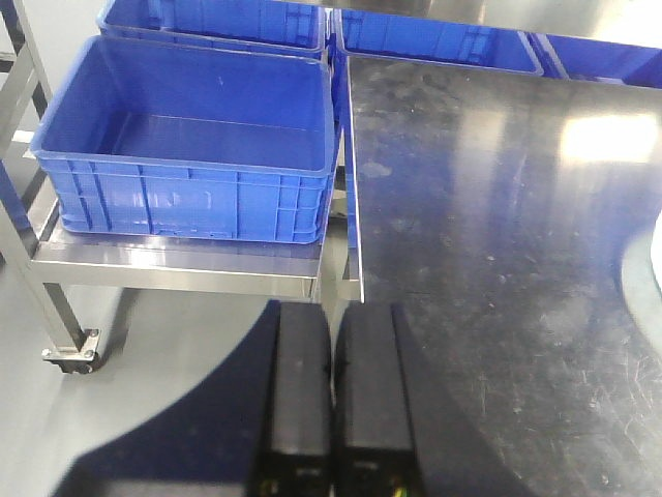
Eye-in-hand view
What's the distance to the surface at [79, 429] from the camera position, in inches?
The surface at [79, 429] is at a depth of 39.1in.
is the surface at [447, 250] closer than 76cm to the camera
Yes.
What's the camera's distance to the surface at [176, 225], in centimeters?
The distance from the camera to the surface at [176, 225] is 82.2cm.
